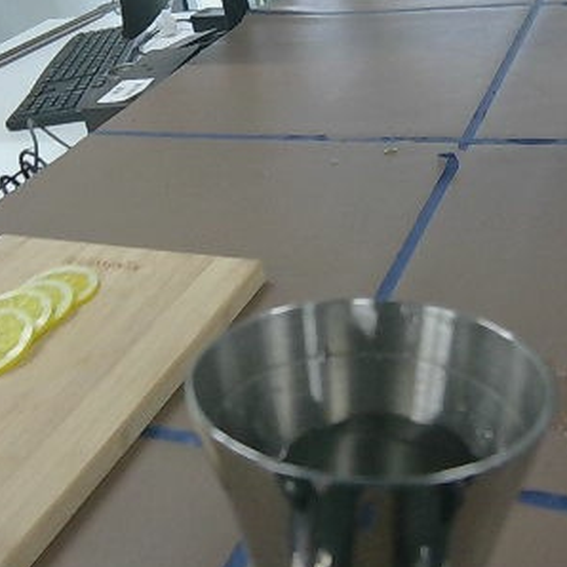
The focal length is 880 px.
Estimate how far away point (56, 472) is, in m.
0.450
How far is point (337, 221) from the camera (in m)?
0.678
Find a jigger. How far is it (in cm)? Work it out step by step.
Position in the image: (389, 545)
Endpoints: (217, 476), (522, 476)
Span in the image = 522 - 217 = 305 px
Actual span ≈ 6.0 cm
Depth = focal length × actual span / span in the image = 880 × 6.0 / 305 = 17.3 cm
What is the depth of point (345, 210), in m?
0.692
